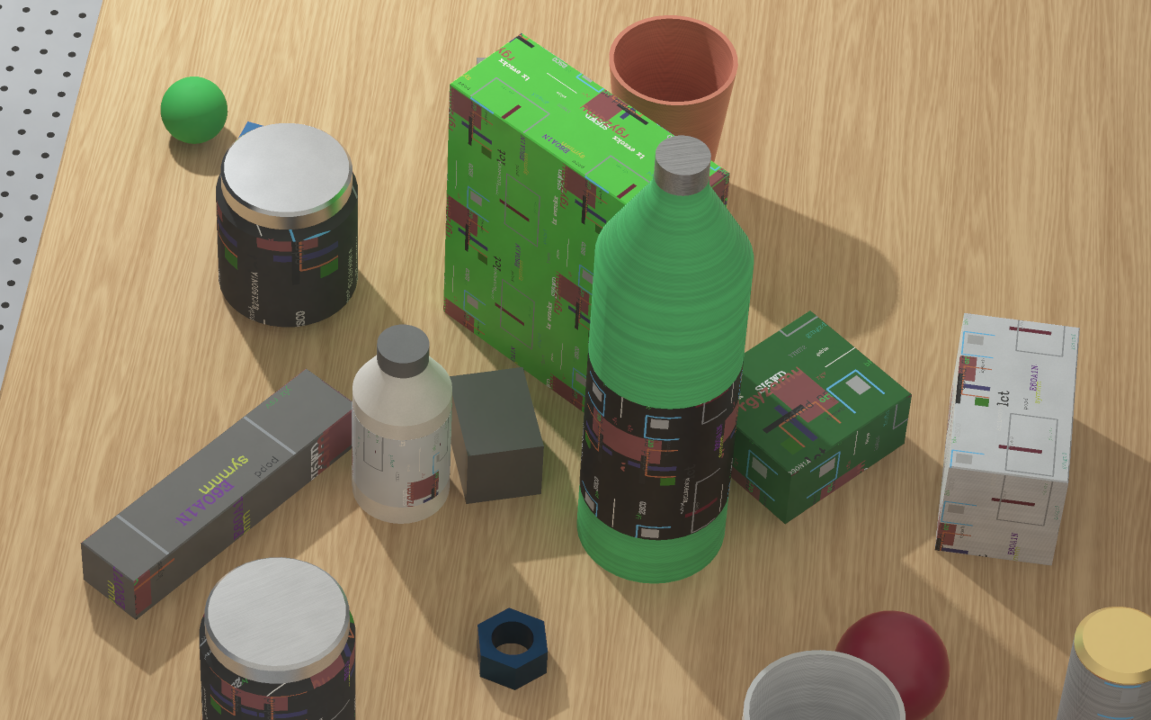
line length the surface at (573, 60) to the box at (1008, 439) (cm) ... 47
the surface at (1084, 680) distance from lens (cm) ... 222
the nut at (517, 633) z distance from camera (cm) ... 237
straight-line distance the surface at (1084, 680) to the jar at (287, 225) (cm) ... 57
Euclidean distance the nut at (517, 633) to the bottle at (401, 429) (cm) ... 13
viewer distance to the surface at (502, 338) (cm) ... 251
camera range to the box at (1008, 439) (cm) ... 239
distance from camera to the bottle at (401, 429) (cm) ... 237
